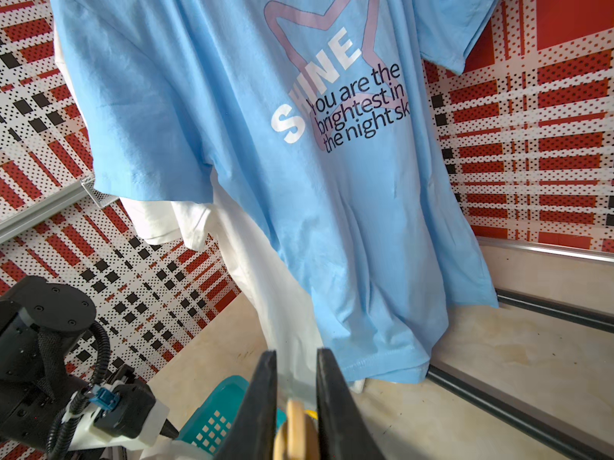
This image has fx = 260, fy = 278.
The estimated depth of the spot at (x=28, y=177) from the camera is 47 cm.
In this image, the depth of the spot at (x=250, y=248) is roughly 38 cm.
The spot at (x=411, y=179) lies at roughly 33 cm from the camera.
